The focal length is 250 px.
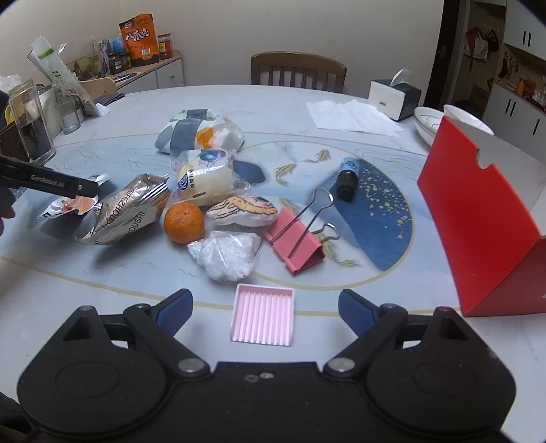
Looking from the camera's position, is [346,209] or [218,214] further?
[346,209]

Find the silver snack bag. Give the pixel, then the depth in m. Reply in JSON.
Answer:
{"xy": [126, 213], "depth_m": 0.194}

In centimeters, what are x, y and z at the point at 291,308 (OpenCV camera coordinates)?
(1.7, 5.5, 17.9)

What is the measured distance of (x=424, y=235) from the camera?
241 millimetres

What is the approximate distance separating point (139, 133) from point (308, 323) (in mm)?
415

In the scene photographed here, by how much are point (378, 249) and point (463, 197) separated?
109 millimetres

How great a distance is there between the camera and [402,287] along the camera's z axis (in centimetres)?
19.6

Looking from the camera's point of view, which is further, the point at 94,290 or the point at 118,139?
the point at 118,139

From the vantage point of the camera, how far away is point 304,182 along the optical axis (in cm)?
29.2

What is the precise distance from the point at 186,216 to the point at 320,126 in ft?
1.007

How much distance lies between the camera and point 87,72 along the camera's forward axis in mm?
648

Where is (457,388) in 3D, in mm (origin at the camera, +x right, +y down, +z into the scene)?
(45, 37, 39)

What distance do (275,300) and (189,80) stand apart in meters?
1.323

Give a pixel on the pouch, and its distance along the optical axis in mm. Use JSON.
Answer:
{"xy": [58, 213], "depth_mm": 224}

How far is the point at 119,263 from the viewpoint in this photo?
202 millimetres

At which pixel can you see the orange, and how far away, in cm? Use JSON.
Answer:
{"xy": [183, 223], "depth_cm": 20.3}

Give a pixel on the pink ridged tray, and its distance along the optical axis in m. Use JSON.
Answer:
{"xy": [263, 315], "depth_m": 0.176}

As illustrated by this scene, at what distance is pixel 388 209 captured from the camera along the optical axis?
26.6 centimetres

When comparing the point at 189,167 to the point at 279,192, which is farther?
the point at 279,192

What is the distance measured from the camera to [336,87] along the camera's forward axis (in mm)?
999

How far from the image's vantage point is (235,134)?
322 millimetres
